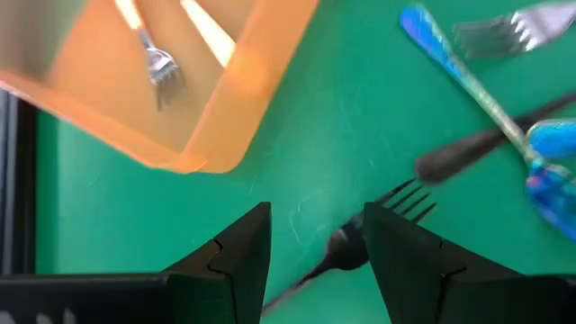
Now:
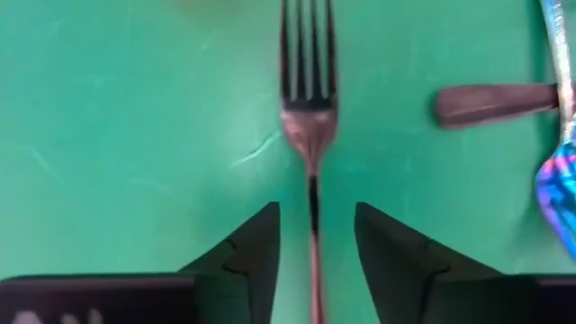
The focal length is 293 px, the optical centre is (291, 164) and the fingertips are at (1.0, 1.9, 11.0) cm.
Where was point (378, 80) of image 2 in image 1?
[369, 168]
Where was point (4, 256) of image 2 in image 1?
out of view
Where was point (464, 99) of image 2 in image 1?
[436, 158]
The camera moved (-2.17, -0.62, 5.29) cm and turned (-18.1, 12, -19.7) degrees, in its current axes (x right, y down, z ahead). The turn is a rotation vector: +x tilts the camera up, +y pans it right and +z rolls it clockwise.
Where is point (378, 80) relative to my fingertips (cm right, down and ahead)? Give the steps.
In image 1: (369, 168)
Lens distortion: small
With the camera's turn undone = (369, 168) rotated by (18.1, -12, 19.7) degrees = (318, 92)
Parallax in x = 318 - 378 = -60 px
Pixels from centre = 318 - 291 = 27 px
Depth = (focal length * move right - pixels from centre * move ahead) / parallax = (293 * (-2.17) - 27 * 5.29) / (-60) = (-635.81 - 142.83) / (-60) = -778.64 / (-60) = 13.0 cm
Right of the camera = (x - centre x) * depth / focal length = (378 - 291) * 13.0 / 293 = 3.9 cm
Down from the camera = (y - centre y) * depth / focal length = (80 - 164) * 13.0 / 293 = -3.7 cm
Offset = (right, down, depth) - fingertips = (3.9, -3.7, 13.0) - (1.0, 1.9, 11.0) = (2.9, -5.6, 2.0) cm
Would closing now pinch that exact spot? no
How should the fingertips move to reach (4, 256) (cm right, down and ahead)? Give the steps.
In image 1: out of view, so can't triangulate
Depth by eye ≈ 13.9 cm
Right of the camera ≈ -13.8 cm
Down from the camera ≈ 4.4 cm
Offset = (right, down, depth) - fingertips = (-13.8, 4.4, 13.9) - (1.0, 1.9, 11.0) = (-14.8, 2.5, 2.9) cm
Would closing now pinch that exact spot? no
